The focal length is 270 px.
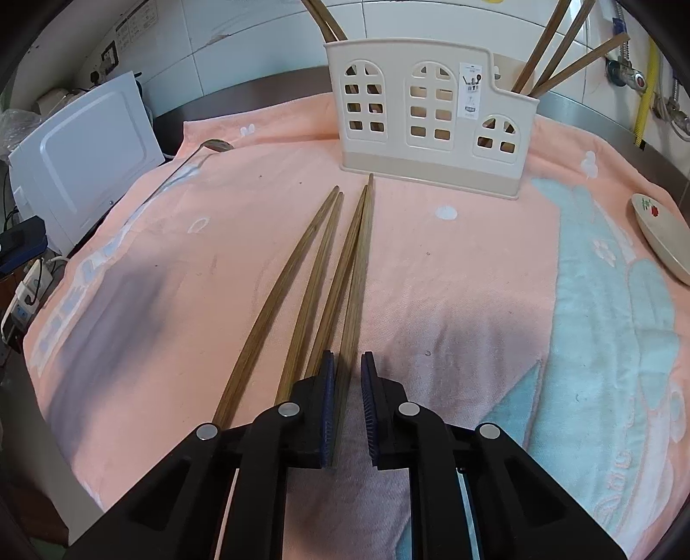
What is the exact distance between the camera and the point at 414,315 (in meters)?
0.144

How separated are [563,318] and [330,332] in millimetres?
150

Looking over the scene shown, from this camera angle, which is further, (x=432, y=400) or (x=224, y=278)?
(x=224, y=278)

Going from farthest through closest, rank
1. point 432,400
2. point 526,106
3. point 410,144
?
point 410,144 → point 526,106 → point 432,400

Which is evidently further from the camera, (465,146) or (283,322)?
(465,146)

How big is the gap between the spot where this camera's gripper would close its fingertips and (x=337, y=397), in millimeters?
17

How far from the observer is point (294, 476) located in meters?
0.096

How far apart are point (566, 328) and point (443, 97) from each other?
197 millimetres

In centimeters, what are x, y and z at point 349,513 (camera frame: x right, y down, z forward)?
(0.2, 9.4, 8.4)

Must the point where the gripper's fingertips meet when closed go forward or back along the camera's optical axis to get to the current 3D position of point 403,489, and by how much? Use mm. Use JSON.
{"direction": "back", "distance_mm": 40}

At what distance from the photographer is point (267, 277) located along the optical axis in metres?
0.174

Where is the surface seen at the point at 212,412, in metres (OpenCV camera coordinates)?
(-0.070, 0.063, 0.118)

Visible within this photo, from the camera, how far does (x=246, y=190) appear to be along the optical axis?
0.859ft

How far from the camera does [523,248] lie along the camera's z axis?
0.169 meters

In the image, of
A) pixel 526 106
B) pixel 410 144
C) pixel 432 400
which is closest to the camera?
pixel 432 400

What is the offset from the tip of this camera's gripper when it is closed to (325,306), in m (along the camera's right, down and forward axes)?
(-0.012, -0.029, 0.023)

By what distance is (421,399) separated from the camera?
11.4 centimetres

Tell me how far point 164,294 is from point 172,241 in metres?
0.076

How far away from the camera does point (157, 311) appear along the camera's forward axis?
0.543 feet

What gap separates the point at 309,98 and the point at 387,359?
1.238ft

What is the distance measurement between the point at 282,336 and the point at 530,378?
0.139m

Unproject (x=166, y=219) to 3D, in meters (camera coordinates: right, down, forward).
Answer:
(-0.209, -0.086, 0.252)

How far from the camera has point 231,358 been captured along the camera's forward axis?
138 mm

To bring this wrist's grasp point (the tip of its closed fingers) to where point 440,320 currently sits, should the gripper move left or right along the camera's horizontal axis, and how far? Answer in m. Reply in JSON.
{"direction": "right", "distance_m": 0.052}

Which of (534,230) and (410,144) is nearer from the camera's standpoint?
(534,230)

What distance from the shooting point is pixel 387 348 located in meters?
0.133

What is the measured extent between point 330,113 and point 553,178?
1.041 ft
